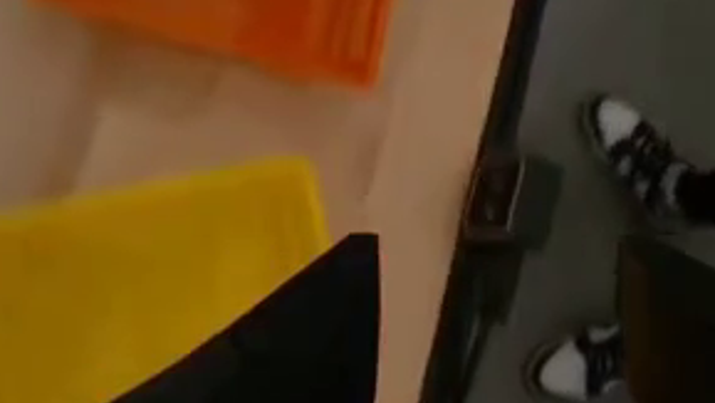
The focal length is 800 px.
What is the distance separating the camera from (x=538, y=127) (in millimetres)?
1404

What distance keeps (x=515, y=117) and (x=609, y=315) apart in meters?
1.051

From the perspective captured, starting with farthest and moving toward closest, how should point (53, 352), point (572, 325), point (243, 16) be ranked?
point (572, 325) → point (243, 16) → point (53, 352)

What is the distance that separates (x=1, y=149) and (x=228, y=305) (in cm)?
12.4

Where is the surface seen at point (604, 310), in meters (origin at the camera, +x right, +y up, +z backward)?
(0.441, -0.194, -1.415)

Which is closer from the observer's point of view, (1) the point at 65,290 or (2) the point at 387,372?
(1) the point at 65,290

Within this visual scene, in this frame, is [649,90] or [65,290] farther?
[649,90]

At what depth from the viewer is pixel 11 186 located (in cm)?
37.1

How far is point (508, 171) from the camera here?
1.354 ft

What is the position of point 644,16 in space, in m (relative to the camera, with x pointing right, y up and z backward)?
(0.562, 0.362, -1.504)

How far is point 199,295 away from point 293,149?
8.5cm

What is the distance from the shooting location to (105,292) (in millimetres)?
380

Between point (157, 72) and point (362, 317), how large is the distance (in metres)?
0.328

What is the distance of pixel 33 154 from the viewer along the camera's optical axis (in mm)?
375

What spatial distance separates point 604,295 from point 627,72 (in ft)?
1.393

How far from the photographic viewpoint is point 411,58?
441mm

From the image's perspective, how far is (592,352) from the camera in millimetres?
1325

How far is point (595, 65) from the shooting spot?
1456 millimetres

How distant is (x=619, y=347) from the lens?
1324 mm

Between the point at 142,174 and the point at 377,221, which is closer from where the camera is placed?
the point at 142,174

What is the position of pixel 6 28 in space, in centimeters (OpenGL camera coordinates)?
(-15.9, 7.9, -37.3)

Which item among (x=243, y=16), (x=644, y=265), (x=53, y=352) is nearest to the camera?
(x=644, y=265)

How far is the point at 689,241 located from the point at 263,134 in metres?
1.227
